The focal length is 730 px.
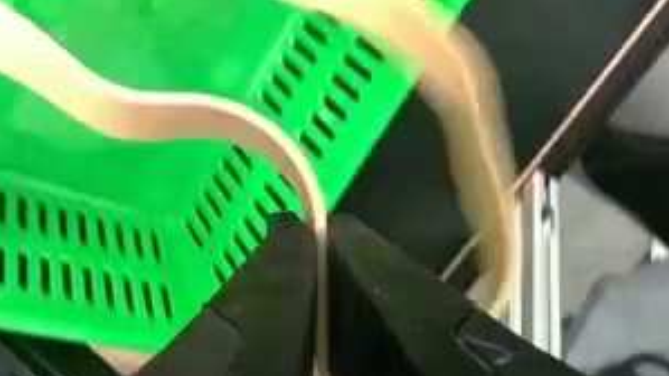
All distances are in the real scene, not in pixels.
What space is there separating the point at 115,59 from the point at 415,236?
0.173m

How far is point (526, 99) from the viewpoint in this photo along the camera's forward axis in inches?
12.85

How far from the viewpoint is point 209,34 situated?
0.231 meters

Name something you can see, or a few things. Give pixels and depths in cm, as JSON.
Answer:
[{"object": "green basket", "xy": [90, 193], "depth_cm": 24.7}]

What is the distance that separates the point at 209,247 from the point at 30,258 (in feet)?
0.208

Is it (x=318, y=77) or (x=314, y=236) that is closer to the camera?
(x=314, y=236)

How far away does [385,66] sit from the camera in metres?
0.208

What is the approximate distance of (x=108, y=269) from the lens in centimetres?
23.2

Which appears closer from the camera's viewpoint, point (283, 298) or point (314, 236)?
point (283, 298)

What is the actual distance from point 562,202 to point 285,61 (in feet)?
0.596

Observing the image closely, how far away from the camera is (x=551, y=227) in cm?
34.5

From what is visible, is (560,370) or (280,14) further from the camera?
(280,14)

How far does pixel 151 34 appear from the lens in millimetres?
223

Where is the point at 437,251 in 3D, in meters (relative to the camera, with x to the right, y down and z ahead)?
(0.048, 0.030, 0.359)

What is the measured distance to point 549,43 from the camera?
1.028 ft

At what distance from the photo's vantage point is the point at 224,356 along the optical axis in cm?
6.5

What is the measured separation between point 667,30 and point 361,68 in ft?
0.621

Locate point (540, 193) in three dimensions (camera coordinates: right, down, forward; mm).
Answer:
(93, 2, 347)
